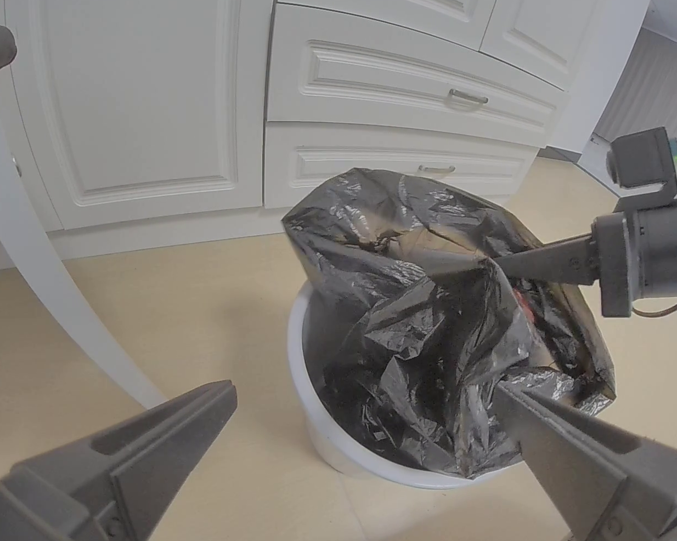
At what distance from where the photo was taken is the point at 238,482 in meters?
0.307

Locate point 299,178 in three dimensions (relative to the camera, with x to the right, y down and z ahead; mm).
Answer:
(-77, -179, 535)

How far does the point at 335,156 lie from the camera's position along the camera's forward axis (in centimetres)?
52.2

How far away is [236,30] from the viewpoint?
12.08 inches

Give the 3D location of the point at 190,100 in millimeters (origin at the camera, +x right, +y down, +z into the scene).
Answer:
(-228, -251, 359)

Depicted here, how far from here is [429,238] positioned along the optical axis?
184 mm

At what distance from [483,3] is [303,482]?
826 millimetres

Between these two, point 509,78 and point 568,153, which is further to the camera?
point 568,153

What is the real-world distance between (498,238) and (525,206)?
1.031 metres

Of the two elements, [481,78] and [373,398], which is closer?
[373,398]

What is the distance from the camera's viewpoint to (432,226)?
184 mm

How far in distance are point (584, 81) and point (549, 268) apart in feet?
7.080

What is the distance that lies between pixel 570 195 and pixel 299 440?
1.679m

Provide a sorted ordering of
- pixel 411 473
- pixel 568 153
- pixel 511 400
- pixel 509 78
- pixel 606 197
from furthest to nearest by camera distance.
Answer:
pixel 568 153 → pixel 606 197 → pixel 509 78 → pixel 411 473 → pixel 511 400

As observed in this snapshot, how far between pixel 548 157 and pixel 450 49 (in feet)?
6.040

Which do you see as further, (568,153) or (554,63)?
(568,153)

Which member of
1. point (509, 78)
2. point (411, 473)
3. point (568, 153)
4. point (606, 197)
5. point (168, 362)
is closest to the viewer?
point (411, 473)

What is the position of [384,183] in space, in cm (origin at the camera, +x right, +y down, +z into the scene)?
(3.2, -6.1, 19.1)

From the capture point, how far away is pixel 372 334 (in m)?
0.176

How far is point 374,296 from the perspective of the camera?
19.0 centimetres

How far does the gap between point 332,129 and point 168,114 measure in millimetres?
277

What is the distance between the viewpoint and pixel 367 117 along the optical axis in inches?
18.52

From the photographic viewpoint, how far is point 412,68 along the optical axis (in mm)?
418
